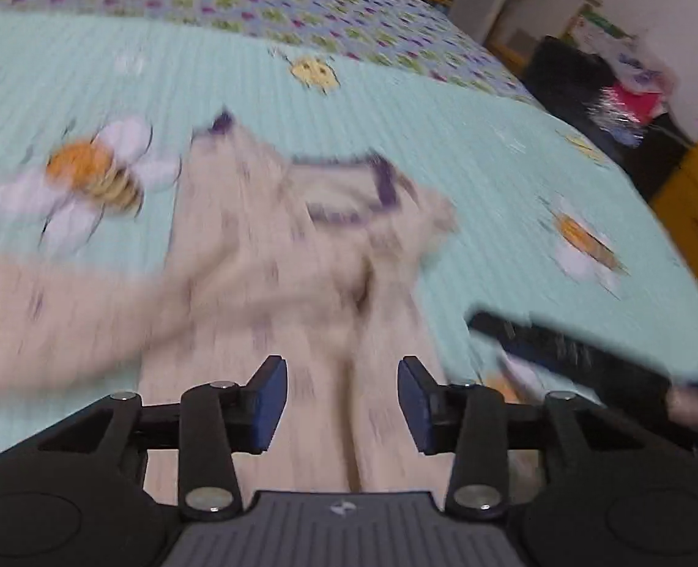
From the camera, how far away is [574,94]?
4.781 ft

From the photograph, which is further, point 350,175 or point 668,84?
point 668,84

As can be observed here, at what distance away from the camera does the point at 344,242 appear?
0.36 metres

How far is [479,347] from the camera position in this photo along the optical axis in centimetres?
34.5

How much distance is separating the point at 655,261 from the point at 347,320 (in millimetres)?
553

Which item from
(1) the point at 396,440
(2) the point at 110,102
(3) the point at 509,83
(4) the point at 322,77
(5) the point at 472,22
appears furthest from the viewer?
(5) the point at 472,22

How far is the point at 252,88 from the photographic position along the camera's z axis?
504 millimetres

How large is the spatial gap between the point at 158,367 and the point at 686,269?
77.4 cm

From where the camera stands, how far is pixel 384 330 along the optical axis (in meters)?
0.31

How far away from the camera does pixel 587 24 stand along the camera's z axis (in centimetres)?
165.3

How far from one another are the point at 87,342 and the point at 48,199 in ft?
0.44

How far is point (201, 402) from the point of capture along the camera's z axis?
9.4cm

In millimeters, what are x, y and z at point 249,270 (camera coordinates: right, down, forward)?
(-65, -8, 295)

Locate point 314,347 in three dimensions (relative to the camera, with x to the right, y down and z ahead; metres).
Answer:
(-0.021, 0.040, 0.279)

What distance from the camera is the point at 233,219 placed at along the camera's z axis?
0.33 m

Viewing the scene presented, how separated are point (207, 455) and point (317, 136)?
1.464 feet

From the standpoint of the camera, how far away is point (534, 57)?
1.43m

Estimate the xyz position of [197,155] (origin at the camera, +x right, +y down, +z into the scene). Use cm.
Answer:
(-12.9, -10.8, 36.0)

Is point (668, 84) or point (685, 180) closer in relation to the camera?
point (685, 180)

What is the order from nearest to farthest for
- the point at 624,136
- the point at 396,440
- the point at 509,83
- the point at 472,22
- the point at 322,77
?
the point at 396,440, the point at 322,77, the point at 509,83, the point at 624,136, the point at 472,22

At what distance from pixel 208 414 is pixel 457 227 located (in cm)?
39.6

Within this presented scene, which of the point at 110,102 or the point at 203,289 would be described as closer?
the point at 203,289

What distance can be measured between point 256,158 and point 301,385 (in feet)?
0.69
